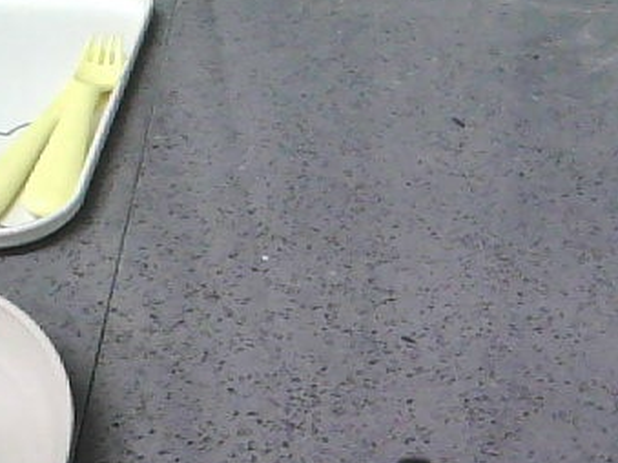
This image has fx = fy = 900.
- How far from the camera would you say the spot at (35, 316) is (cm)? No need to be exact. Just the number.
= 38
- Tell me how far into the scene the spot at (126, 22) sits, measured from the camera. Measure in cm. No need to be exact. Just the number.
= 59
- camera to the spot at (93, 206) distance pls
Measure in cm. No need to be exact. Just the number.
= 44
